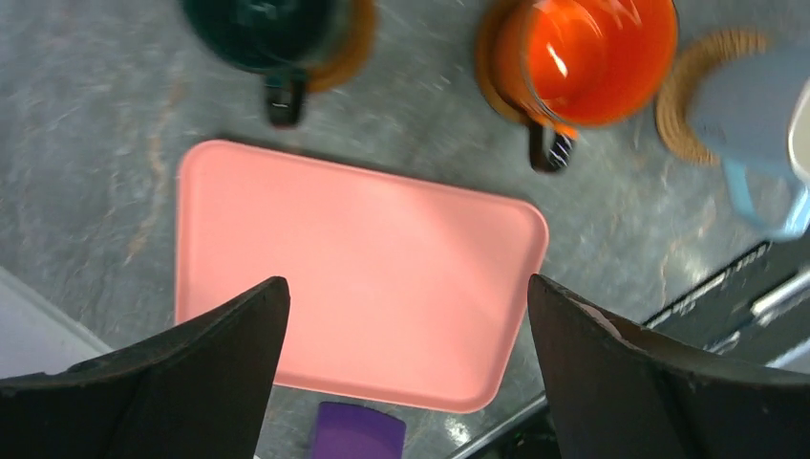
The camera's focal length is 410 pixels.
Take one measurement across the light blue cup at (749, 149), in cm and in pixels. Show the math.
Real size: about 10.9 cm
Opposite edges: (749, 56), (749, 222)
Size in the image = 222 - 56 = 166 px
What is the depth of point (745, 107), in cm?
24.5
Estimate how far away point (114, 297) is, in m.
0.373
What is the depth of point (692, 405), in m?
0.061
